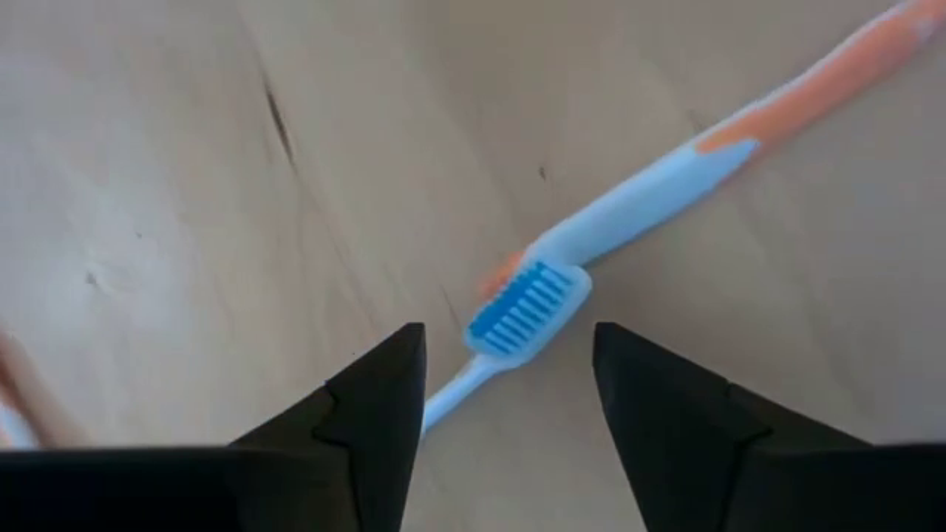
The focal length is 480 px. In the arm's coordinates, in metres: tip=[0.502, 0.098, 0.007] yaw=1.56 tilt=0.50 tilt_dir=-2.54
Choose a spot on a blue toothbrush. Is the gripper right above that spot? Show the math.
Blue toothbrush: pixel (519, 314)
Going straight down, the gripper lands at: (518, 342)
Gap right in the picture ~ 0.001 m
Gap up in the picture ~ 0.006 m
Picture right, in the arm's axes = (cos(yaw), sin(yaw)) = (cos(1.56), sin(1.56)) = (0.011, 1.000)
Picture up, in the arm's axes = (-sin(yaw), cos(yaw)) = (-1.000, 0.011)
Move = gap right * picture right + gap up * picture up = 0.001 * (0.011, 1.000) + 0.006 * (-1.000, 0.011) = (-0.006, 0.001) m
Target = tip + move = (0.502, 0.098) + (-0.006, 0.001) = (0.496, 0.099) m
Length of the move = sqrt((-0.006)**2 + 0.001**2) = 0.006 m
Lined up (within 0.02 m)? 0.006 < 0.02, so yes
